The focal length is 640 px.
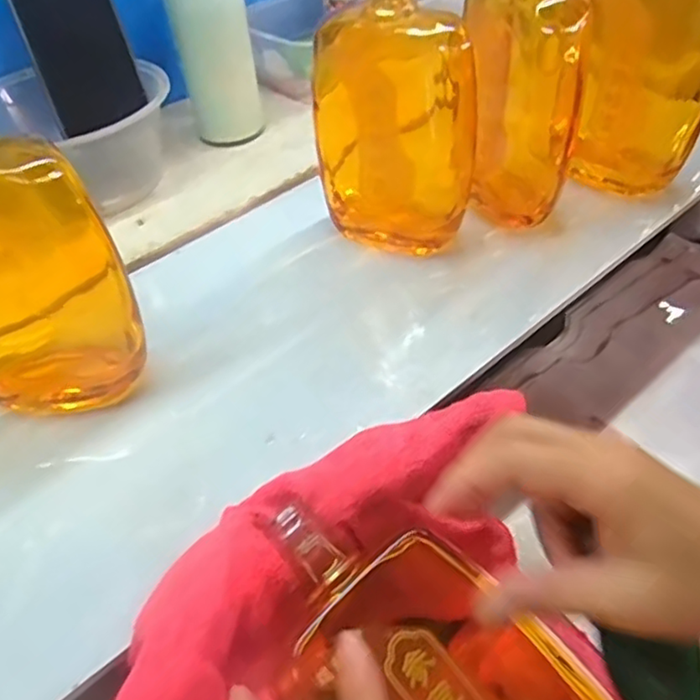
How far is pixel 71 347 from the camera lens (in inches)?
15.08

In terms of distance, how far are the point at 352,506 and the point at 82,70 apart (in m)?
0.408

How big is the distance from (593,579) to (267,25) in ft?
2.052

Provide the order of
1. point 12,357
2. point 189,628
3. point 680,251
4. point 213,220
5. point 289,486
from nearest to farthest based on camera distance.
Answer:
point 189,628 → point 289,486 → point 12,357 → point 213,220 → point 680,251

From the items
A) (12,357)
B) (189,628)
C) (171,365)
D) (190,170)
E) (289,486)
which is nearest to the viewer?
(189,628)

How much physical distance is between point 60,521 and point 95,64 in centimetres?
34.9

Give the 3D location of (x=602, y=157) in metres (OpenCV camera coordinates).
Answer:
(0.198, -0.152, 0.506)

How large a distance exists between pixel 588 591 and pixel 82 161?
45.7cm

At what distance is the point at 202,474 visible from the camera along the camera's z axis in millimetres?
452

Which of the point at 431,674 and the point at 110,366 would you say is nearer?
the point at 431,674

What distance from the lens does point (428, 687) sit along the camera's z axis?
25.7 centimetres

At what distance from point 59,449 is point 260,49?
45.9cm

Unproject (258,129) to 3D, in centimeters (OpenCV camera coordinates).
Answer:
(-8.7, -20.9, 59.6)

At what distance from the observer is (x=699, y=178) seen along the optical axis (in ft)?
1.716

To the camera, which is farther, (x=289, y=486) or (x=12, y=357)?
(x=12, y=357)

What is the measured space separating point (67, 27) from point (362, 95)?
255 mm

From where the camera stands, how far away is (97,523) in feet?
1.345

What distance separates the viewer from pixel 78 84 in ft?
1.604

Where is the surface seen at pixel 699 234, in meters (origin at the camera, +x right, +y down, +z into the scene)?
(0.356, -0.118, 0.660)

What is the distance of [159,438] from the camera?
1.456 feet

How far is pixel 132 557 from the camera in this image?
0.414 m

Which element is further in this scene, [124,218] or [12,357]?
[124,218]

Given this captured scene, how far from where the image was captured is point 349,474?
1.015ft
